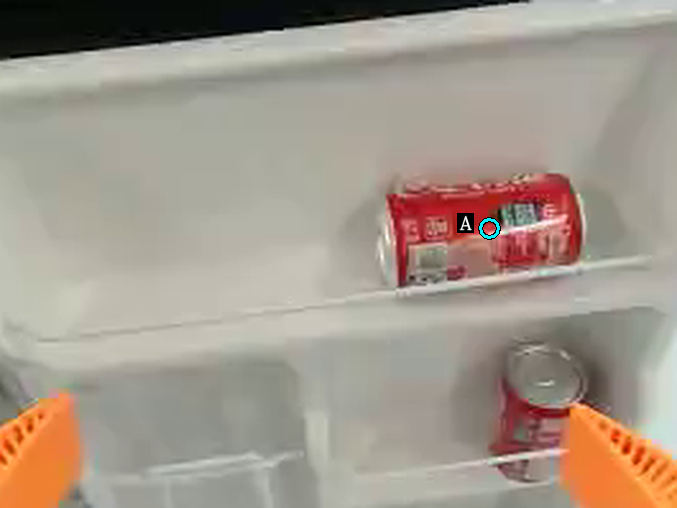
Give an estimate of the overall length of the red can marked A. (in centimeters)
9.8
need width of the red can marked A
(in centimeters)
4.8
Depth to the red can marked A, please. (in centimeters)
31.0
